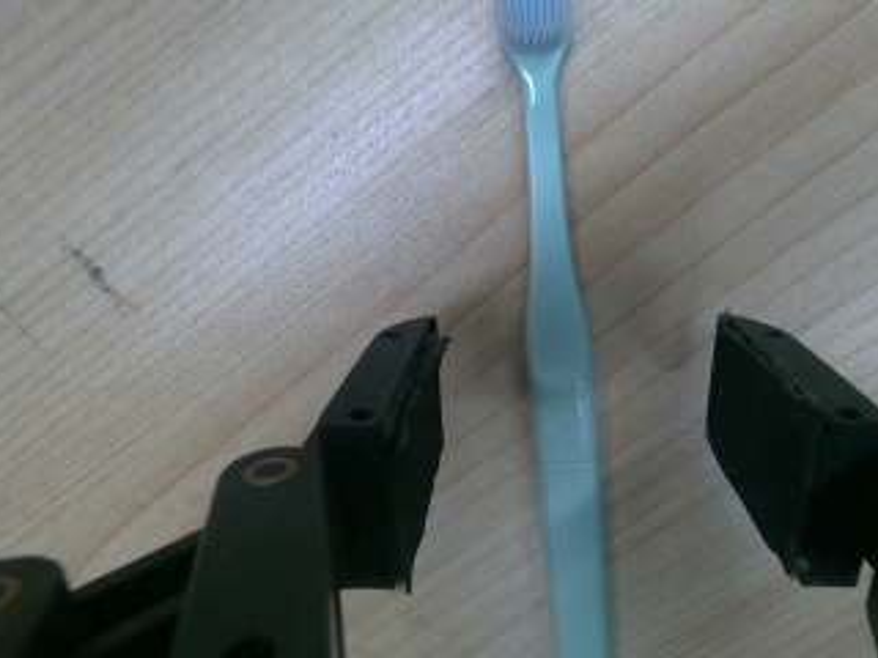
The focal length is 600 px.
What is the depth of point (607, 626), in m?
0.137
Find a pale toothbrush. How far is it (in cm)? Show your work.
Location: (558, 341)
Endpoints: (527, 330), (585, 326)
Apparent size = sqrt((585 - 527)^2 + (330 - 326)^2) = 58 px
Real size ≈ 1.1 cm
Depth = focal length * real size / apparent size = 600 * 1.1 / 58 = 11.4 cm
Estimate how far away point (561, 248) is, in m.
0.112
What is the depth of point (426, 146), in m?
0.110
